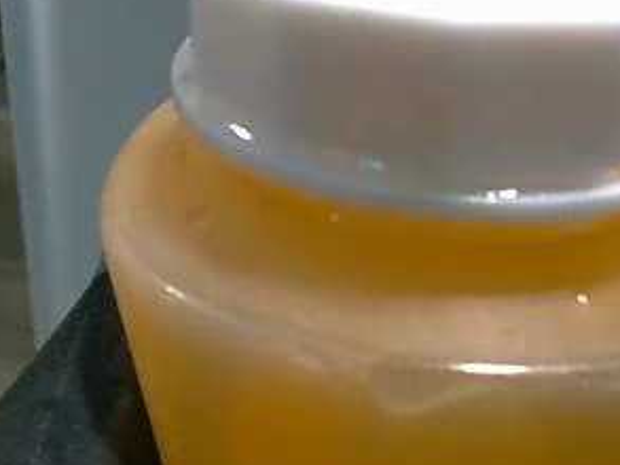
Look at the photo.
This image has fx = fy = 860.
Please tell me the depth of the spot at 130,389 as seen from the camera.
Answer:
About 6.4 cm.
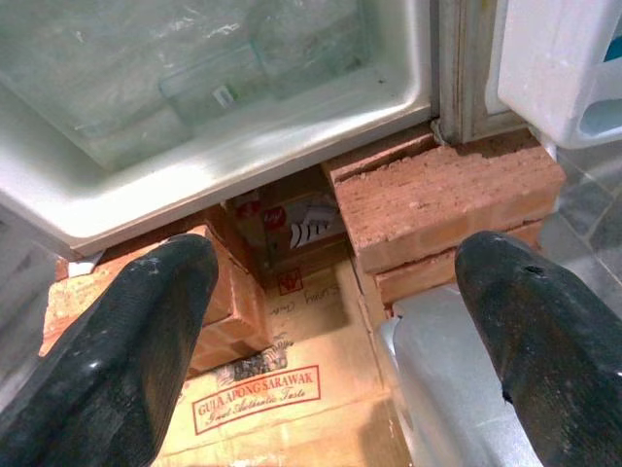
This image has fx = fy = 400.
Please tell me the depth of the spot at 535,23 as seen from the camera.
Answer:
About 23.1 cm.
